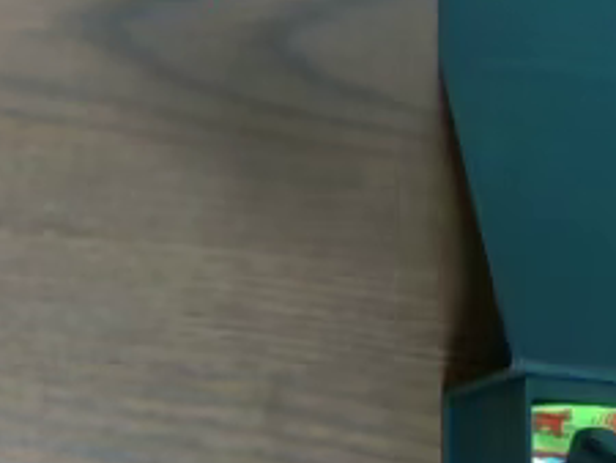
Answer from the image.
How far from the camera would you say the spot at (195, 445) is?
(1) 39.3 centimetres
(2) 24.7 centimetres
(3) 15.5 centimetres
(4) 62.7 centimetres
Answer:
(1) 39.3 centimetres
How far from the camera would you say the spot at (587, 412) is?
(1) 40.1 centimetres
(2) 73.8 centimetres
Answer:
(1) 40.1 centimetres
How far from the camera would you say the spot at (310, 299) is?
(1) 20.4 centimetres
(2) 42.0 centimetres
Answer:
(2) 42.0 centimetres
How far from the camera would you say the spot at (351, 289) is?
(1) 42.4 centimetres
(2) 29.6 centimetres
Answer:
(1) 42.4 centimetres
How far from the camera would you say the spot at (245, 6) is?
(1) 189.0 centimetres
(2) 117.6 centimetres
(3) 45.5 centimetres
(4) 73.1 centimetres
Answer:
(3) 45.5 centimetres
